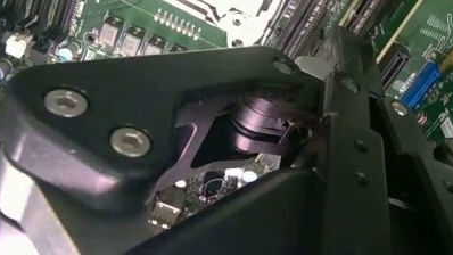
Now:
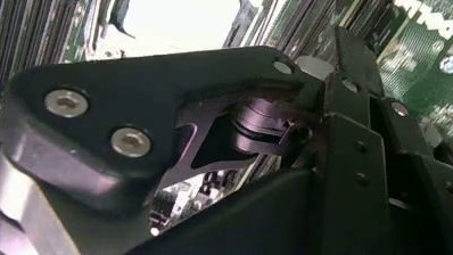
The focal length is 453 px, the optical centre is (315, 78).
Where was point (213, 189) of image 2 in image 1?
hidden
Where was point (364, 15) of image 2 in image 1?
out of view
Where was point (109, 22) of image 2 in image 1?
out of view
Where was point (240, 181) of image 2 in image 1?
hidden
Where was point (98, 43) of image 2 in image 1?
out of view
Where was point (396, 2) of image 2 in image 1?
out of view
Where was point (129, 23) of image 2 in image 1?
out of view
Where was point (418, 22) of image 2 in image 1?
out of view
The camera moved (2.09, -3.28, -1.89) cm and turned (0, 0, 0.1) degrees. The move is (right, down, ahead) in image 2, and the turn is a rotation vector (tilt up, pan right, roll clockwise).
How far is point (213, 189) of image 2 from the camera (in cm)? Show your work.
Same point in image 1: hidden, so can't triangulate
Depth by eye: about 24.6 cm
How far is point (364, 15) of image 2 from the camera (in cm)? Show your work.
Same point in image 1: out of view, so can't triangulate
Depth by eye: about 19.9 cm
